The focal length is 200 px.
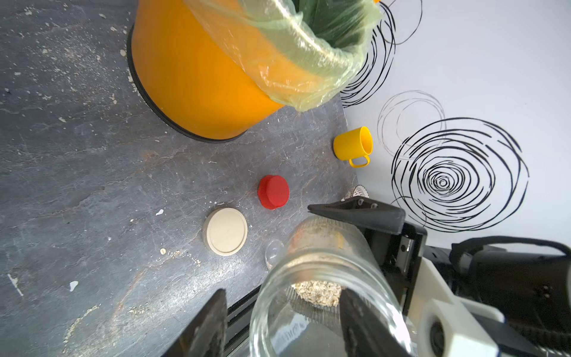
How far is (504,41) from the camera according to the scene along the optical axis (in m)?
0.48

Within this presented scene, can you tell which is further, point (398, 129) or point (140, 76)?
point (398, 129)

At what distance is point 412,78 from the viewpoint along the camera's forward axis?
61.5 cm

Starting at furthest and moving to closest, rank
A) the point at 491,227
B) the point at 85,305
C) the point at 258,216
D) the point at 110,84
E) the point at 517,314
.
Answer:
the point at 491,227 > the point at 258,216 > the point at 110,84 > the point at 85,305 > the point at 517,314

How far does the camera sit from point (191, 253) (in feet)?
1.08

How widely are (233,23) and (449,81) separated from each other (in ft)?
2.15

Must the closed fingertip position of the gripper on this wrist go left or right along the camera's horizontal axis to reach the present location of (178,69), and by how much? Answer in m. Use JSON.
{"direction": "left", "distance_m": 0.124}

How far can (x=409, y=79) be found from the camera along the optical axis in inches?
24.42

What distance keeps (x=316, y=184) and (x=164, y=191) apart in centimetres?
38.2

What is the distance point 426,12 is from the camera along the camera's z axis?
56.6 centimetres

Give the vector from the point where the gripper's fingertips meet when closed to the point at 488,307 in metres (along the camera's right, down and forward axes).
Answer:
(0.127, 0.023, 0.028)

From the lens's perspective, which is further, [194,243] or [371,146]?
[371,146]

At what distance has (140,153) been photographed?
11.74 inches

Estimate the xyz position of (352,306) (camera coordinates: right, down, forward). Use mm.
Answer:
(27, 46, 78)

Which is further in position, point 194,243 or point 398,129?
point 398,129

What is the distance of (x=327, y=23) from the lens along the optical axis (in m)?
0.27

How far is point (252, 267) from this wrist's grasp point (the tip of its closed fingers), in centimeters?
33.4

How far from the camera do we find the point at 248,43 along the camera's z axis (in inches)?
6.75

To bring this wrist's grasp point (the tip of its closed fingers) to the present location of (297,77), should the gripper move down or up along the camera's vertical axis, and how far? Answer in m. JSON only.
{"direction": "up", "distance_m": 0.142}

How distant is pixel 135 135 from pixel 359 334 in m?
0.35

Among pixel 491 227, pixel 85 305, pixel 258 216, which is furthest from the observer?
pixel 491 227

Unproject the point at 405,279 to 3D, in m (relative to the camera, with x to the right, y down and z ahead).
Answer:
(0.107, 0.081, 0.175)

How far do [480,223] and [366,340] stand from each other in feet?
2.45

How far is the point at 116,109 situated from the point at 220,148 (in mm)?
158

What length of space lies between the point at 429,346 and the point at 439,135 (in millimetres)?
645

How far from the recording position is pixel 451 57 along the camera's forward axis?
0.55 meters

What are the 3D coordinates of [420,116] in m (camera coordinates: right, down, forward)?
(0.425, -0.188, 0.619)
